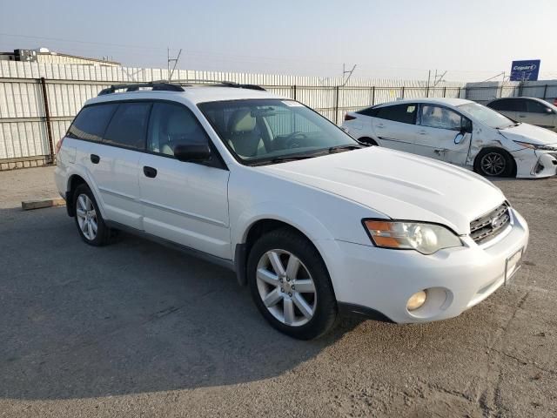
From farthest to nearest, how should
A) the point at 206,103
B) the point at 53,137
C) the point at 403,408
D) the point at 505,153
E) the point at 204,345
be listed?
the point at 53,137, the point at 505,153, the point at 206,103, the point at 204,345, the point at 403,408

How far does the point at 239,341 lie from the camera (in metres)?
3.25

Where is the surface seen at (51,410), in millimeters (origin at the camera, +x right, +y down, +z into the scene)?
(-1250, 1111, 2580)

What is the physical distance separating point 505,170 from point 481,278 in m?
6.83

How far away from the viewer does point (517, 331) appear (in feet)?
10.8

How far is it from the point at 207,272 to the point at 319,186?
1.89 metres

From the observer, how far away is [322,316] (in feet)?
9.85

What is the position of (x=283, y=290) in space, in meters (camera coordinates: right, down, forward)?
(0.03, 0.56, 3.24)

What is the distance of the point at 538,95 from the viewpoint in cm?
2655

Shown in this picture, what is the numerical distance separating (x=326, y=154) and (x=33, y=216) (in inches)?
189

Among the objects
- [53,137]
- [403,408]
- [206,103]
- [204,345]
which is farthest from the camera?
[53,137]

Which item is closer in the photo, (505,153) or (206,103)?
(206,103)

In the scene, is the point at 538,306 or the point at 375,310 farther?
the point at 538,306

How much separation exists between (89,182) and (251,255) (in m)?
2.60

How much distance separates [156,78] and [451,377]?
1250 cm

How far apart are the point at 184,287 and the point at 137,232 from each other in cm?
83

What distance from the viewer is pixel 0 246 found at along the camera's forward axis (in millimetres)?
5344

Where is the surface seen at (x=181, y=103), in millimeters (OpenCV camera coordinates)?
(-840, -916, 4051)

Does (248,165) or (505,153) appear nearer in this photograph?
(248,165)

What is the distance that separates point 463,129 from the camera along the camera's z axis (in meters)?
8.96

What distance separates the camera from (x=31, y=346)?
10.6 ft

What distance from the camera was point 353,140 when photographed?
4504 mm

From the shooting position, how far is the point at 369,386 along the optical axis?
2736mm
